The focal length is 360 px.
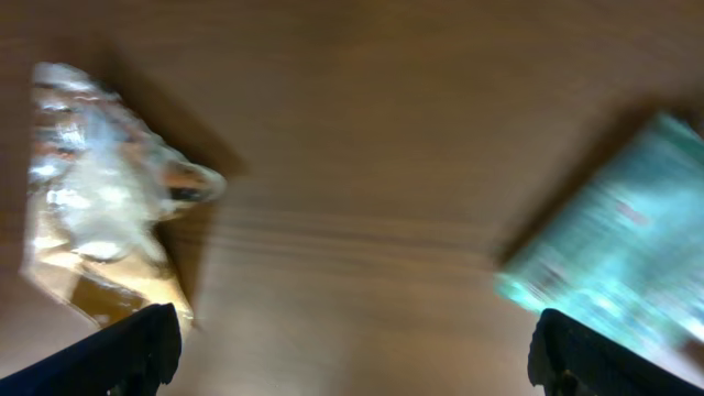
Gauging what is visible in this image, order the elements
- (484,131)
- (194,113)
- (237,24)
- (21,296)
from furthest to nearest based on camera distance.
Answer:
1. (21,296)
2. (194,113)
3. (237,24)
4. (484,131)

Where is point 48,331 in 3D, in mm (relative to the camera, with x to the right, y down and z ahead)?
(-384, 173, 453)

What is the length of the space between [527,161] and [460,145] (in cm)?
3.9

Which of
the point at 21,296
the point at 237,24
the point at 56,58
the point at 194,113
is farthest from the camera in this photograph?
the point at 21,296

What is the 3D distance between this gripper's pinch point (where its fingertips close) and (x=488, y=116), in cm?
16.0

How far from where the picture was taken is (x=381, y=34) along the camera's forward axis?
0.212 metres

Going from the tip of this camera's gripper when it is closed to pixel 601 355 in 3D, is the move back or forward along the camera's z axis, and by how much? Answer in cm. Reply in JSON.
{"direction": "back", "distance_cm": 2.7}

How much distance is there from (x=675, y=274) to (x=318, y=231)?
214 millimetres

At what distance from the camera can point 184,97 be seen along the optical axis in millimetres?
272

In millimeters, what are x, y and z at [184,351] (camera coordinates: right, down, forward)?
(-172, 162, 372)

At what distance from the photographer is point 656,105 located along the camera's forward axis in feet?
0.586

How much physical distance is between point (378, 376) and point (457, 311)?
95 mm

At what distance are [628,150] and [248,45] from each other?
238 mm

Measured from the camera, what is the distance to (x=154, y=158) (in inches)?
10.53

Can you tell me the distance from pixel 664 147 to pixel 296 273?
0.809 feet

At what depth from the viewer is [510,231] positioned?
0.222 meters

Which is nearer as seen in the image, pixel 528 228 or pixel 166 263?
pixel 528 228

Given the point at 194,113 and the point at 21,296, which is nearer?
the point at 194,113

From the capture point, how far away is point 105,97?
288 mm

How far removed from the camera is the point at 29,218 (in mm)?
390

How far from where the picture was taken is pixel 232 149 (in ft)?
0.893

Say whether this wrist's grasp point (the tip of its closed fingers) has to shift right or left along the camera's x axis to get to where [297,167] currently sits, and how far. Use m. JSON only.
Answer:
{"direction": "left", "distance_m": 0.037}

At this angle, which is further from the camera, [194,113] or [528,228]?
[194,113]

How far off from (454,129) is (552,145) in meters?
0.054

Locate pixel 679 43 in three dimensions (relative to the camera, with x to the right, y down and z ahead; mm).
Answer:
(157, -73, 169)

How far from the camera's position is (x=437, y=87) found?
0.211 metres

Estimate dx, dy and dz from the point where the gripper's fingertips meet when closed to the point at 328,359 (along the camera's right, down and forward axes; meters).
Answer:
(-0.017, 0.105, 0.212)
